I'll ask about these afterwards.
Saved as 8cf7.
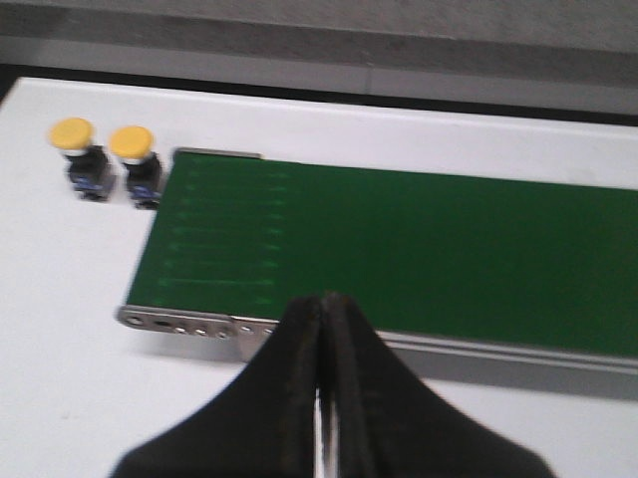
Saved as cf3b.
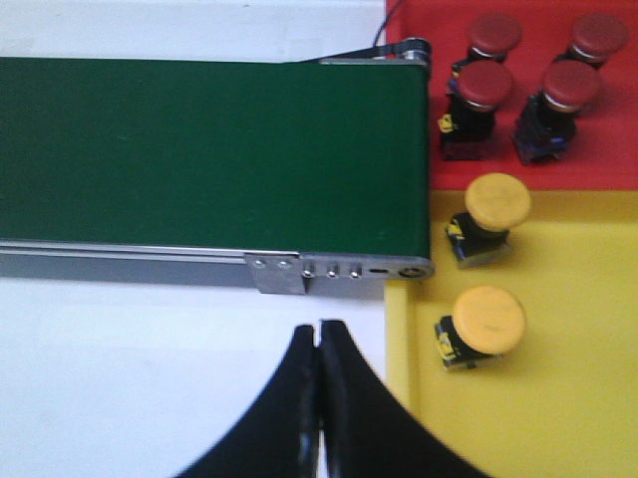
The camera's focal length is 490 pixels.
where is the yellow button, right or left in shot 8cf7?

left

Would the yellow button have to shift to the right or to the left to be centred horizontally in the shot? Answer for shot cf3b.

left

